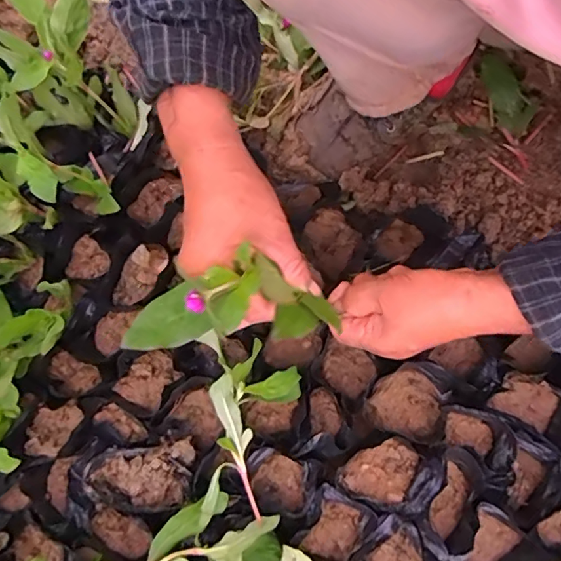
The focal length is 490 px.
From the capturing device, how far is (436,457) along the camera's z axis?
1.473 ft

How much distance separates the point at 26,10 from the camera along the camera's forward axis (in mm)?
454

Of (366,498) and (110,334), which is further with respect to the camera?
(110,334)

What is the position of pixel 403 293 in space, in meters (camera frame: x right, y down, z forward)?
(0.086, 0.009, 0.344)

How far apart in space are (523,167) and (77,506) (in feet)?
1.93

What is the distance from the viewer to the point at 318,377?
1.541 feet

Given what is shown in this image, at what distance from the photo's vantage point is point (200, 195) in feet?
1.08

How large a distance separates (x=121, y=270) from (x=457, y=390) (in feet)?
1.16

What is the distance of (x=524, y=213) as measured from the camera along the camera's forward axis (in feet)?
1.82

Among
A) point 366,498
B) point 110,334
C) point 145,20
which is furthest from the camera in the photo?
point 110,334

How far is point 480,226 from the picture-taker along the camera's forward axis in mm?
552

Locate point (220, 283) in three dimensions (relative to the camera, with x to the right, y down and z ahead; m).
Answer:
(-0.036, 0.002, 0.297)

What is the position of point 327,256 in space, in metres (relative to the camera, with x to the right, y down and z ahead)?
(0.048, -0.025, 0.510)

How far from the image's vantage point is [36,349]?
1.482 feet

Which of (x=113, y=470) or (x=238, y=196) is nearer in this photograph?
(x=238, y=196)

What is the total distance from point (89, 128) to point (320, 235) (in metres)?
0.27

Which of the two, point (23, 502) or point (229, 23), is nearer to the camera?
point (229, 23)

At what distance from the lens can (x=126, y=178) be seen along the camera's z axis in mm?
501

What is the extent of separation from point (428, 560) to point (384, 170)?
1.322 feet

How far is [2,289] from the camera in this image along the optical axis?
0.50 m

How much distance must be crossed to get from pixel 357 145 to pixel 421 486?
35.1cm

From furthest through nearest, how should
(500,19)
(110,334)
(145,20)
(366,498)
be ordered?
(110,334) → (366,498) → (145,20) → (500,19)

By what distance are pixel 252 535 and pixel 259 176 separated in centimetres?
30.4
